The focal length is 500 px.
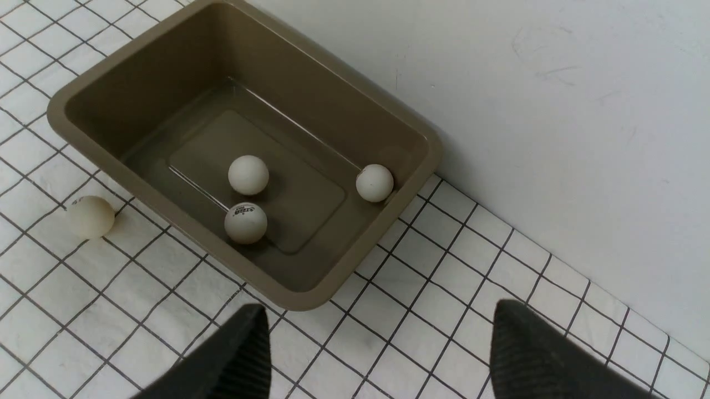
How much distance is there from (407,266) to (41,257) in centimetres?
34.7

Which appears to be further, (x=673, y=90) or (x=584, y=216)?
(x=584, y=216)

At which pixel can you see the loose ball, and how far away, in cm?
(91, 216), 46.5 cm

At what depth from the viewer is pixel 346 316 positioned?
1.596 feet

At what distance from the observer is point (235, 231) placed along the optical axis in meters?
0.479

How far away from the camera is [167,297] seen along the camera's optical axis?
0.466 meters

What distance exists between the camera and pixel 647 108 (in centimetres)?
38.2

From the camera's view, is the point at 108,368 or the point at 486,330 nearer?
the point at 108,368

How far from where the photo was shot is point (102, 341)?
1.443ft

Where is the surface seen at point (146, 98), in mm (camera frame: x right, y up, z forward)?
(-226, 113, 520)

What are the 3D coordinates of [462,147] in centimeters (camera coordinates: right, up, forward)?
(10.2, 6.4, 53.2)

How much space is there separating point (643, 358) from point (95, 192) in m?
0.579

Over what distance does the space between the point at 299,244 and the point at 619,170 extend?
305mm

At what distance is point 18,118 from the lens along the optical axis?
0.529 m

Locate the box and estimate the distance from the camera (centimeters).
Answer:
(167, 71), 52.6 centimeters

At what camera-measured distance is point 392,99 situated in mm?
547

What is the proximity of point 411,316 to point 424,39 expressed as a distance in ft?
0.872

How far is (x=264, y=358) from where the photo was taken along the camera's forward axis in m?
0.111

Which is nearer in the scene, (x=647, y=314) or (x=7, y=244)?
(x=7, y=244)
